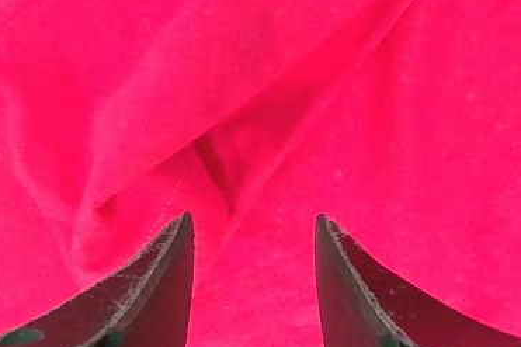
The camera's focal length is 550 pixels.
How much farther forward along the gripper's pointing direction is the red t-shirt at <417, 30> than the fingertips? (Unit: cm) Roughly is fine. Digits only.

7

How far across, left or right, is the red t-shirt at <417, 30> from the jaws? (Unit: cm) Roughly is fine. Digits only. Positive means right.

6

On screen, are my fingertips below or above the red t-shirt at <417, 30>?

below

